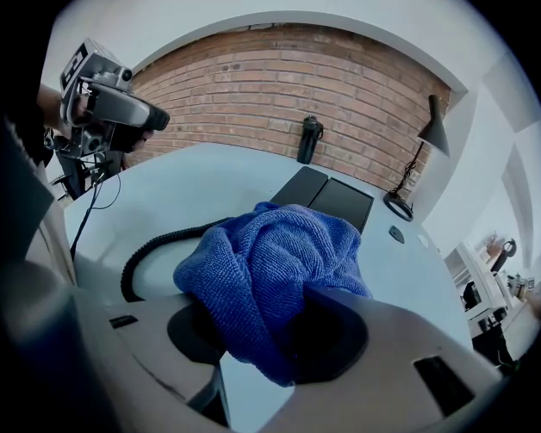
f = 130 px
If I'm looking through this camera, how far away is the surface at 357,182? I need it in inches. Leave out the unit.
20.9

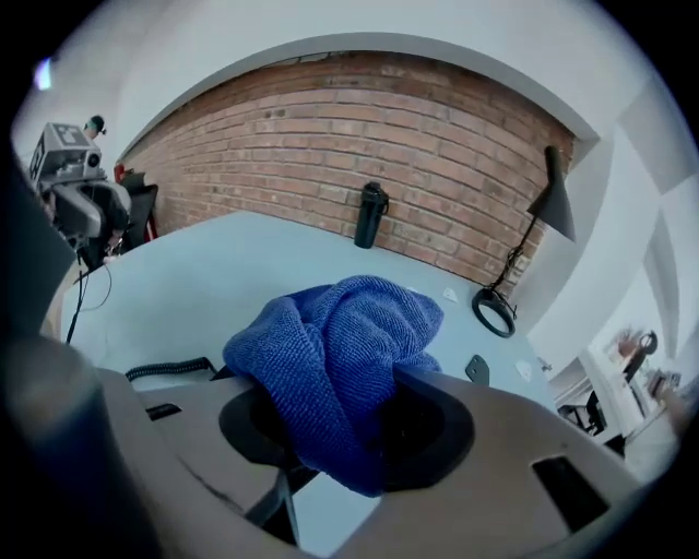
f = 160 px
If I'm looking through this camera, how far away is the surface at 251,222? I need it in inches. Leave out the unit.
23.0

